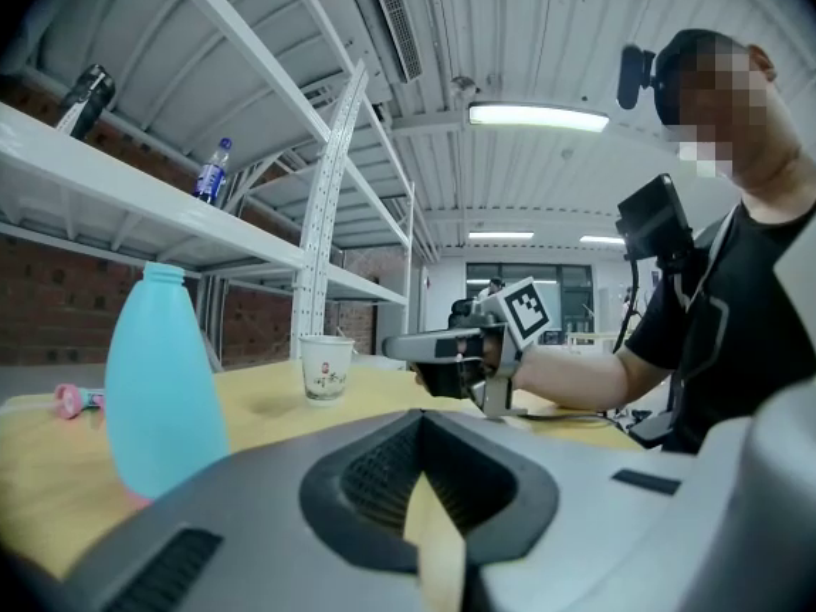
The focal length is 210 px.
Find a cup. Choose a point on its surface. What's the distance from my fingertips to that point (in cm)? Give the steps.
Where the fingertips would meet: at (439, 404), depth ≈ 11.0 cm
Cup: at (324, 354), depth ≈ 25.1 cm
Ahead = object depth − fingertip depth = 25.1 − 11.0 = 14.1 cm
Right of the fingertips ≈ -13.4 cm
Down from the fingertips ≈ 0.8 cm
Total distance = √(ahead² + right² + down²) = √(14.1² + (-13.4)² + 0.8²) = 19.5 cm
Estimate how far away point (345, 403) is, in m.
0.280
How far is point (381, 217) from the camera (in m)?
1.060
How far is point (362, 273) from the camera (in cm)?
219.9
